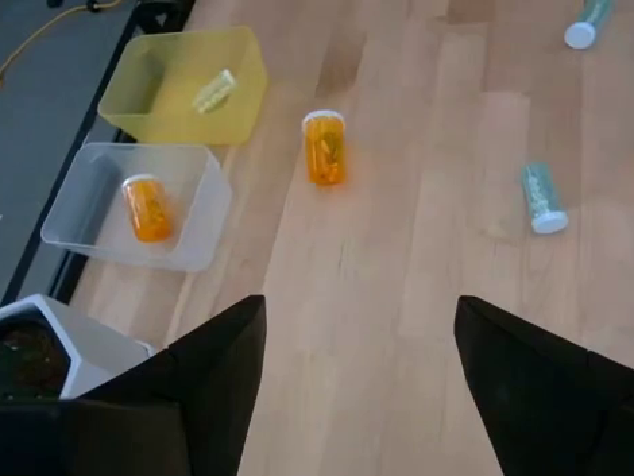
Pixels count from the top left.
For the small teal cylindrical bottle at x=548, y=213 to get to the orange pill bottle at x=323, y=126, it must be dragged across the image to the left.
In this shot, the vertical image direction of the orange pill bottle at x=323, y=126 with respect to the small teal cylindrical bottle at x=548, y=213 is up.
